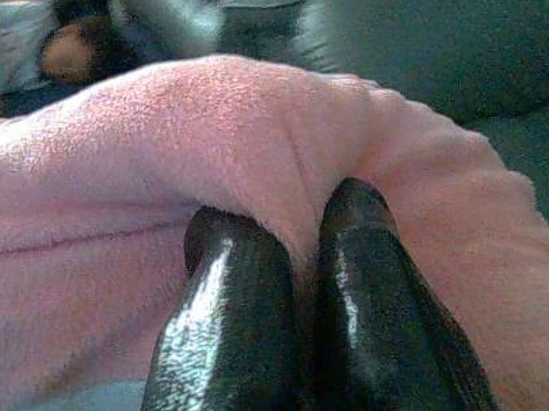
How far from the camera would you say point [321, 53] is? Tell me briefly.
65.3 centimeters or so.
Is distance camera to point [50, 225] smaller than 5 centimeters?
No.
From this vantage point, how far off is point [332, 315]? Tell me briefly.
Approximately 6.7 centimeters.
How much distance separates the camera from point [278, 149]? Tell me briefly.
That's 7.7 centimeters.
Please compute the straight-line distance between point [332, 315] and point [321, 53]. Tell me briefly.
About 62.0 centimeters, straight-line.
How far away does point [297, 162] sit from the point where this was shot? Tell me briefly.
It's roughly 7.8 centimeters from the lens.
